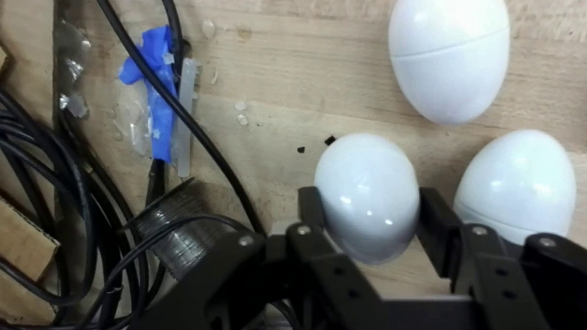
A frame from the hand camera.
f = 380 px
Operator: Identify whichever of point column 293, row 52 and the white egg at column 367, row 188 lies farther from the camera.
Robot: Point column 293, row 52, by depth.
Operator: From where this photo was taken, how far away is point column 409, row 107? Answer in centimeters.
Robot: Roughly 19.2 cm.
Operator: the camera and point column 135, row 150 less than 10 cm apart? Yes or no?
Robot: No.
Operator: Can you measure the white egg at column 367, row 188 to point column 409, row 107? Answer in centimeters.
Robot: The distance is about 6.8 cm.
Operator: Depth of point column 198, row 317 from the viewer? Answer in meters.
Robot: It's roughly 0.087 m from the lens.
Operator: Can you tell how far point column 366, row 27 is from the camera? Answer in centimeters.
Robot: Looks like 18.8 cm.
